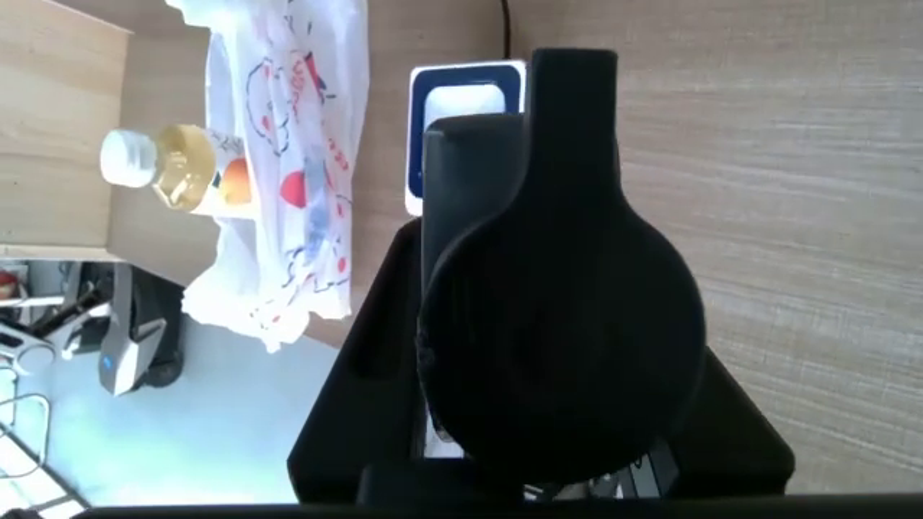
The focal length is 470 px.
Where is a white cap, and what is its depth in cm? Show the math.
Location: (130, 149)
Endpoints: (126, 185), (130, 131)
Apparent size = √((130 − 126)² + (185 − 131)²) = 54 px
Real size ≈ 3.8 cm
Depth = focal length × real size ÷ apparent size = 470 × 3.8 ÷ 54 = 33.1 cm
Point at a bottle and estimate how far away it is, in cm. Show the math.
Location: (188, 163)
Endpoints: (174, 208), (183, 124)
Apparent size = √((183 − 174)² + (208 − 124)²) = 84 px
Real size ≈ 6.7 cm
Depth = focal length × real size ÷ apparent size = 470 × 6.7 ÷ 84 = 37.5 cm
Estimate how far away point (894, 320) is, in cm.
23.5
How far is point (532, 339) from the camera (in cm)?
6.1
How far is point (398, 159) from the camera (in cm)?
41.0
